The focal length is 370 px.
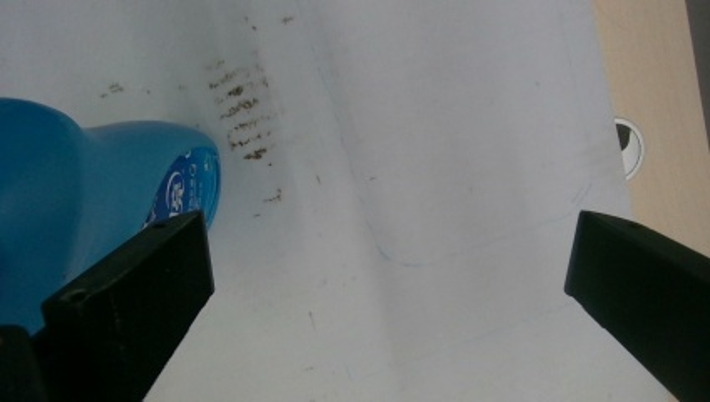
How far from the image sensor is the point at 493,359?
291 millimetres

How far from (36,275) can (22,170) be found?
31mm

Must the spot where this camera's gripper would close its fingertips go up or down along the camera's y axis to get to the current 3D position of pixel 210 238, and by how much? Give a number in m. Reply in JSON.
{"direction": "down", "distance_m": 0.021}

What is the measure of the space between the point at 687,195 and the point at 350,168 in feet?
0.959

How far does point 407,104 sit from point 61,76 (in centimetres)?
23.7

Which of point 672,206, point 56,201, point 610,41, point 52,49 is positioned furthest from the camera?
point 672,206

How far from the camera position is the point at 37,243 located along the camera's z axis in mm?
104

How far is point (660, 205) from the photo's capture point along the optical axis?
307 mm

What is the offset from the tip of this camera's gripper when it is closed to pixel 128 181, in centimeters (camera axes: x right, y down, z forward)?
(-9.6, -1.4, 2.8)

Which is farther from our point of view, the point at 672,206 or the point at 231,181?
the point at 672,206

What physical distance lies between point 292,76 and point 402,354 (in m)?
0.225

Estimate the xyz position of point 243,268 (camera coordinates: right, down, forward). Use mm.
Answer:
(-82, 51, 269)

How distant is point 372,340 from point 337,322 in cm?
3.2

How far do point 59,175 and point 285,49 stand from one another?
178 mm

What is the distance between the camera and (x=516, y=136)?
0.271 metres

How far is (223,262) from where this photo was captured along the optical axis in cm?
26.7

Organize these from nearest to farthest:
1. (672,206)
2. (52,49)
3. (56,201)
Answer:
(56,201) → (52,49) → (672,206)

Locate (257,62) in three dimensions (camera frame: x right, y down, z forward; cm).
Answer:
(-6.7, -9.5, 25.1)

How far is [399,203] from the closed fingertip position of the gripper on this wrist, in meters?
0.161

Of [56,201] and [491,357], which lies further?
[491,357]

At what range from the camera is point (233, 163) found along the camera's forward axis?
25.9cm

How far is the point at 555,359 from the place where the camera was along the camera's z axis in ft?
0.966

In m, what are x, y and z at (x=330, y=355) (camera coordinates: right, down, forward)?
(-0.018, 0.120, 0.281)

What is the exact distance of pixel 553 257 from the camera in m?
0.284

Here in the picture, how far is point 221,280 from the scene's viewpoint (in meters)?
0.268

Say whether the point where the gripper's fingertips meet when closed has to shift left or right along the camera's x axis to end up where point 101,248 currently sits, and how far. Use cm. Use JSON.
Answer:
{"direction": "left", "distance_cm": 8.7}
